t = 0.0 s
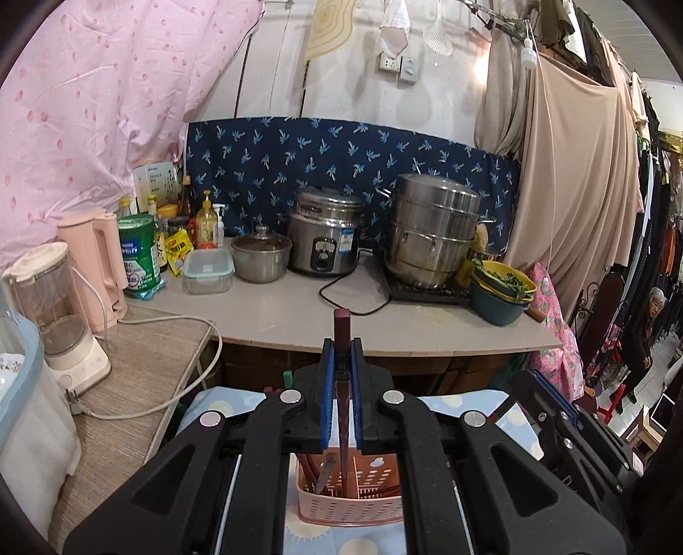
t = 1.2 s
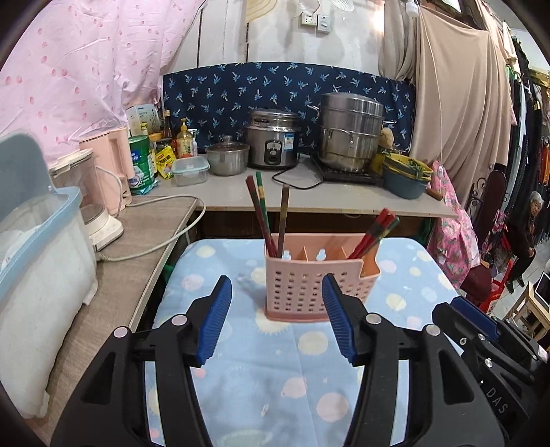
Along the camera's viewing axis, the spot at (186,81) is 88.2 centimetres out.
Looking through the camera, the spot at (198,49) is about 85.2 centimetres away.
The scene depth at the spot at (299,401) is 22.0 centimetres.
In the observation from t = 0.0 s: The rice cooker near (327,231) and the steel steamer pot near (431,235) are 30.1 centimetres apart.
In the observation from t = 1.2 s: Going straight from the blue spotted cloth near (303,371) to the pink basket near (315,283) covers 14.3 centimetres.
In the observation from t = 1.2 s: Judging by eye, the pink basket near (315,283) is 29.7 centimetres from the camera.
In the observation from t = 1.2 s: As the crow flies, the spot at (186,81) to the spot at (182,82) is 2.1 centimetres.
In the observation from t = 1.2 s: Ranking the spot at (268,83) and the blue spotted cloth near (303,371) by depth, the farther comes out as the spot at (268,83).
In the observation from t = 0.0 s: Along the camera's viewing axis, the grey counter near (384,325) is 65.6 centimetres out.
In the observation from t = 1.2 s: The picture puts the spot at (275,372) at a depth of 26.2 centimetres.
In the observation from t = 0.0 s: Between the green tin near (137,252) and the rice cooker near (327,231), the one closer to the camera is the green tin.
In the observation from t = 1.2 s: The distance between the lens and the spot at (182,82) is 88.0 centimetres.
